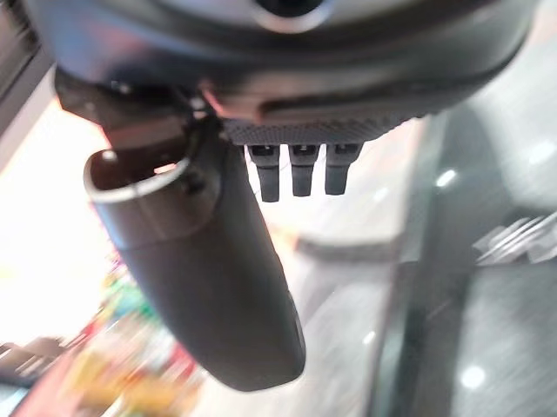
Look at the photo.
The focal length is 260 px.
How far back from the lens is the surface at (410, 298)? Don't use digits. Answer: Seven inches
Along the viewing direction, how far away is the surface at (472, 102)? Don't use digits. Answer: Eight inches
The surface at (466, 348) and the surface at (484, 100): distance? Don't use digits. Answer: Seven inches
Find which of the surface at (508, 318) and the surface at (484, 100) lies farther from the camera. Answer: The surface at (484, 100)
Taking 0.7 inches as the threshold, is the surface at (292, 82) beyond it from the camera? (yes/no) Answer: Yes
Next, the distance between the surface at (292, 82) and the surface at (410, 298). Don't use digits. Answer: Seven inches
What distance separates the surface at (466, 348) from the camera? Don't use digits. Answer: Six inches
